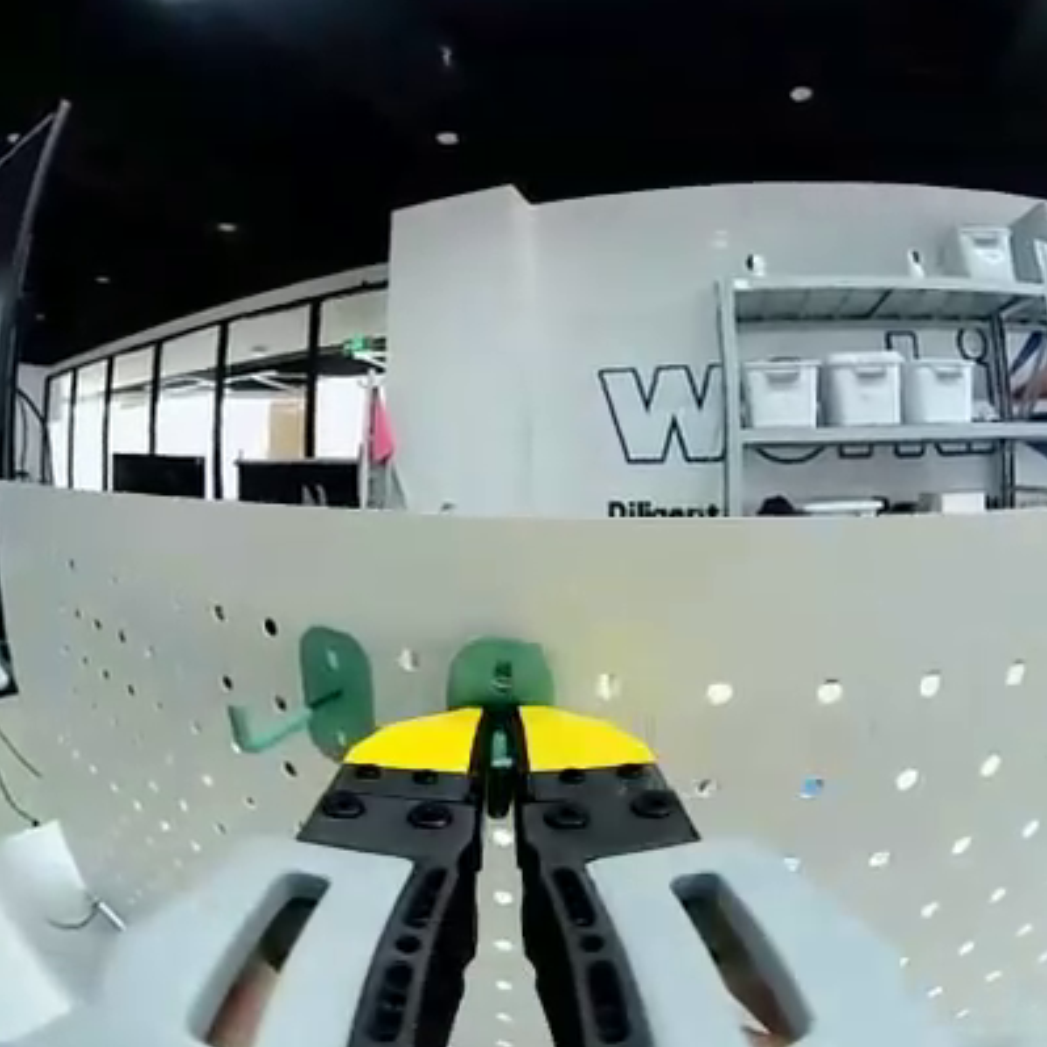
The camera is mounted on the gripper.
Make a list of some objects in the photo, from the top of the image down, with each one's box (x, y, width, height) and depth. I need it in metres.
- white storage bin: [821, 352, 82, 76]; 1.653 m
- white storage bin: [743, 359, 76, 69]; 1.801 m
- white storage bin: [903, 359, 71, 66]; 1.533 m
- black desktop monitor: [110, 451, 95, 48]; 2.495 m
- black desktop monitor: [236, 459, 123, 50]; 3.434 m
- white storage bin: [921, 491, 66, 23]; 1.531 m

